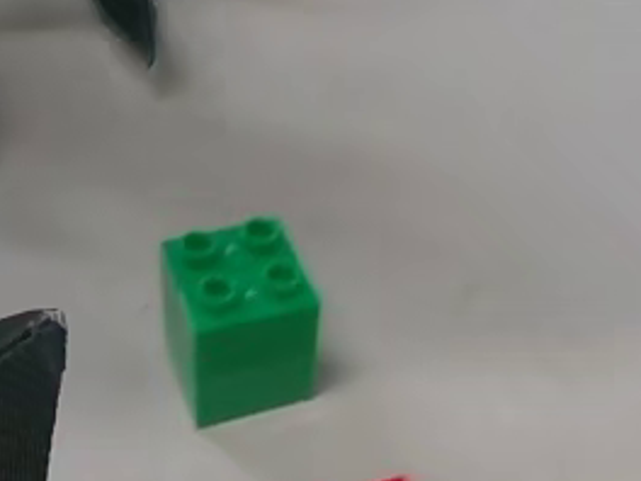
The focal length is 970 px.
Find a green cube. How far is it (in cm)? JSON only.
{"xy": [241, 302], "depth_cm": 21.2}
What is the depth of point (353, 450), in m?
0.23
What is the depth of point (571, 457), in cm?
22.5
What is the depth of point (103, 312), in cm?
25.3
